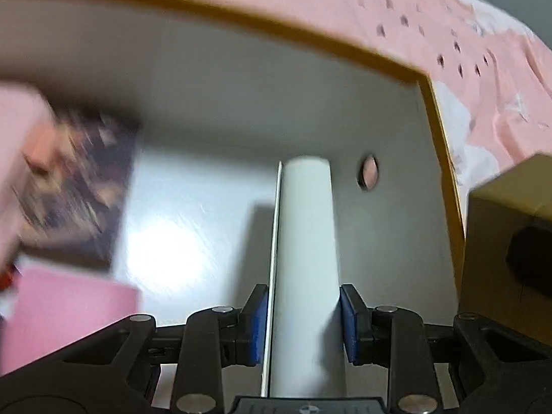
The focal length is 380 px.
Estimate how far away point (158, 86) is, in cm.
18.7
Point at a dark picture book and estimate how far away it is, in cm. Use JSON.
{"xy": [89, 194], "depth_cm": 17.8}
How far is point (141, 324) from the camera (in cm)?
8.8
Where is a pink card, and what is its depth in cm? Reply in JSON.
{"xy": [64, 321], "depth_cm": 15.0}
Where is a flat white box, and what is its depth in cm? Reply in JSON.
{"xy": [304, 250], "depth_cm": 16.0}
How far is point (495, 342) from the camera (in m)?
0.08
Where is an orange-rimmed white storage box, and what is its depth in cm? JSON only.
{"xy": [256, 17], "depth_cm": 15.5}
